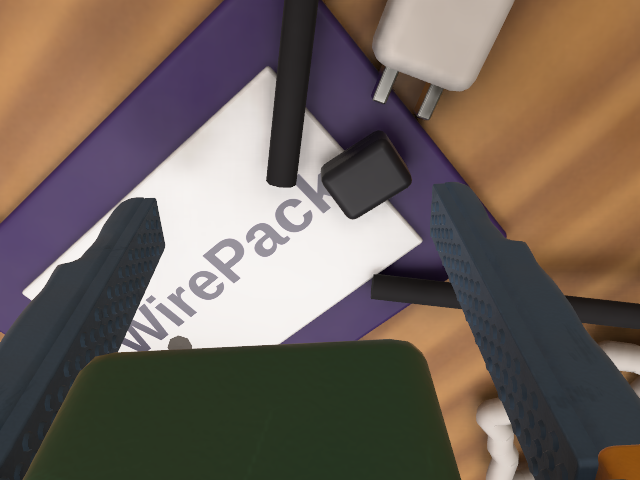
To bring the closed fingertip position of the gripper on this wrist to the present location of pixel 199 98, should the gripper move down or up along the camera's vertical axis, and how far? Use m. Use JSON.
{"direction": "up", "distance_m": 0.039}

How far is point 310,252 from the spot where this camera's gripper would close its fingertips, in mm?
43

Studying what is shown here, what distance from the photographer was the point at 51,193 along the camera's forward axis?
0.198m

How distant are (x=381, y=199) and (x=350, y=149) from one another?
2.0 centimetres

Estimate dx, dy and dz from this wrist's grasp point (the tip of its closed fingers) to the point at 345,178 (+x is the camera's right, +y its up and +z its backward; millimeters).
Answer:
(16, 13, -15)

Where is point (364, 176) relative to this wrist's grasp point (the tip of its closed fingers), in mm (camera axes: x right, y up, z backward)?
(22, 13, -15)

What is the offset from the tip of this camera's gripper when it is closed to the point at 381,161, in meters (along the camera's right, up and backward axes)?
(0.027, 0.018, -0.012)

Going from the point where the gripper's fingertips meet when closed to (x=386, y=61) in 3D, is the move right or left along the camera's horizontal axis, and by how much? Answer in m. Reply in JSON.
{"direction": "right", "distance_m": 0.027}

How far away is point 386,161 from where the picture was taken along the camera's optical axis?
0.181m

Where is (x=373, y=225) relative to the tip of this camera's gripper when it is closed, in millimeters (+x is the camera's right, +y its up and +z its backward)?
(27, -2, -37)

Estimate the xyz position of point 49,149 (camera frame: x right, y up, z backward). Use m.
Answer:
(-0.094, 0.032, -0.195)

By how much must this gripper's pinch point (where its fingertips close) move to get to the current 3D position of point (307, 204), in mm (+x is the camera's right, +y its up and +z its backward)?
(3, 5, -32)

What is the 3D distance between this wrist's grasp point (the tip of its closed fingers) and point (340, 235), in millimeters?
41

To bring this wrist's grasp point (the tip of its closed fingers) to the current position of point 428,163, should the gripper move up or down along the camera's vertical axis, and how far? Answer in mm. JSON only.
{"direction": "up", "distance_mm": 19}

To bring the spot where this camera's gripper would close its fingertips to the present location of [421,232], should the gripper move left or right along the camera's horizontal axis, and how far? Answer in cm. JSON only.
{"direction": "right", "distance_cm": 4.5}

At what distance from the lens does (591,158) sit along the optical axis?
203 mm

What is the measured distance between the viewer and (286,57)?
0.167 m

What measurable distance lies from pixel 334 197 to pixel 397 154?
0.082 ft

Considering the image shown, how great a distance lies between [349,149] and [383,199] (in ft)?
0.067

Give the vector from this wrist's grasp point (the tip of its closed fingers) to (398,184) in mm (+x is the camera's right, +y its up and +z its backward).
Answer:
(33, 11, -16)
